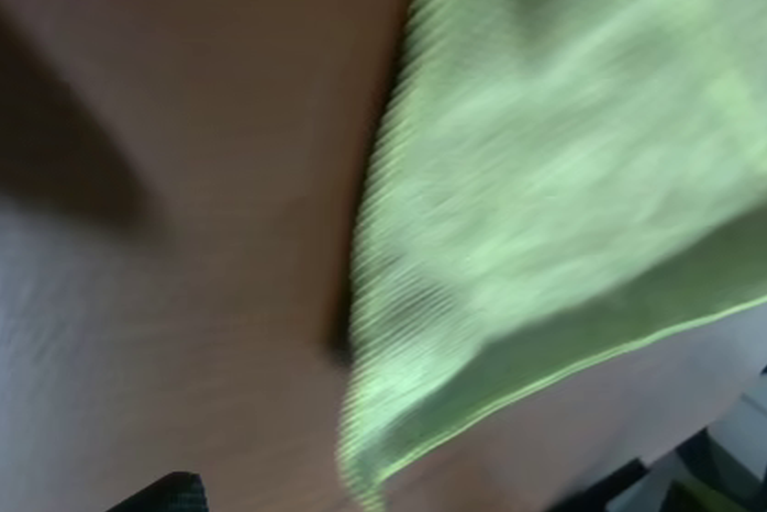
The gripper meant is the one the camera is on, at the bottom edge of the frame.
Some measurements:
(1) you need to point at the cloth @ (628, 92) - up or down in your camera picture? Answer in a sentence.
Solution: I'd say up.
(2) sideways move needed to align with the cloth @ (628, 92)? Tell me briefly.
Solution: 5.7 centimeters to the right.
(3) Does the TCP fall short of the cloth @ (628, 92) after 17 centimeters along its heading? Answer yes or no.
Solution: no
